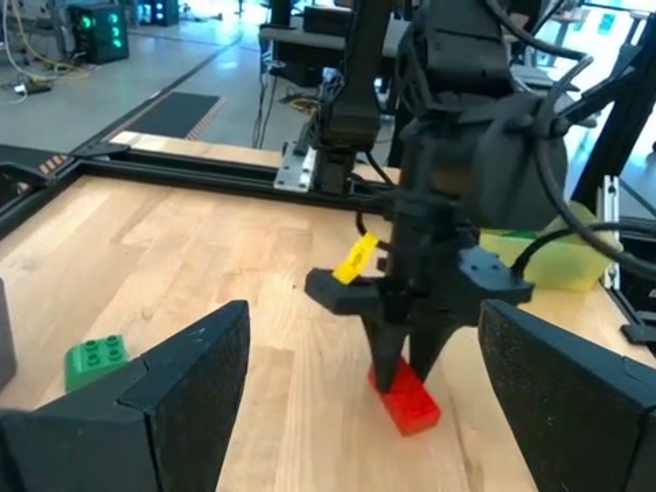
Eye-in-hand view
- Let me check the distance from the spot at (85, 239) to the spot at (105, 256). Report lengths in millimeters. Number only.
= 43
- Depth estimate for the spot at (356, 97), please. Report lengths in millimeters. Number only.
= 557
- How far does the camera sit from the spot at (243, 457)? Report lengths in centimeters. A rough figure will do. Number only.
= 32
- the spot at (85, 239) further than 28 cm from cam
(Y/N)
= Y
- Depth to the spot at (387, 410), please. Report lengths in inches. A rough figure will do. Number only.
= 14
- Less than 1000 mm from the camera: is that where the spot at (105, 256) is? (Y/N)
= Y
